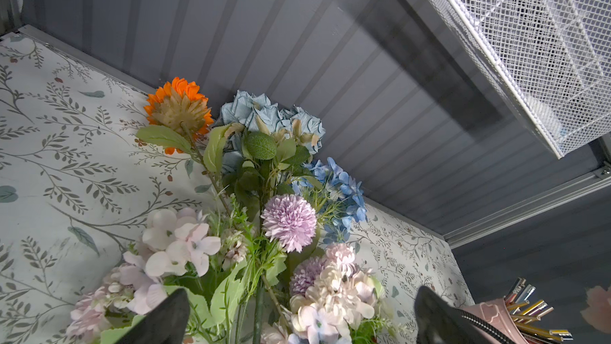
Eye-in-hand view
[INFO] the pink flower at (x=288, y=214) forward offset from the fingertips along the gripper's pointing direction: 150 mm
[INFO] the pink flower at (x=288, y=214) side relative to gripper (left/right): Left
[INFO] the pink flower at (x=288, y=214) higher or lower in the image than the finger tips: Higher
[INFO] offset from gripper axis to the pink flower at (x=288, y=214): 12 mm to the left, then 71 mm down
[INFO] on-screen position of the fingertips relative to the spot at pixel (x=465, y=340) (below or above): Above
